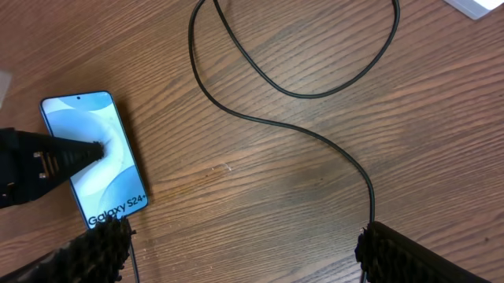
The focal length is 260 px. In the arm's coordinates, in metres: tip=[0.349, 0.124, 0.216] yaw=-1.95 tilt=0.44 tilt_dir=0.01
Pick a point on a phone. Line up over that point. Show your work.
Phone: pixel (81, 115)
Spot straight below the gripper: (282, 165)
Offset right in the picture ≈ -0.223 m
Offset up in the picture ≈ 0.057 m
Picture right, in the arm's axes = (cos(yaw), sin(yaw)) = (cos(-1.95), sin(-1.95)) = (-0.370, -0.929)
Picture up, in the arm's axes = (-sin(yaw), cos(yaw)) = (0.929, -0.370)
Move = offset right × picture right + offset up × picture up = -0.223 × (-0.370, -0.929) + 0.057 × (0.929, -0.370) = (0.135, 0.186) m
Target = tip + move = (0.349, 0.124) + (0.135, 0.186) = (0.484, 0.310) m
Distance to move = √(0.135² + 0.186²) = 0.230 m
Lined up before the move (within 0.02 m)? 0.230 ≥ 0.02, so no
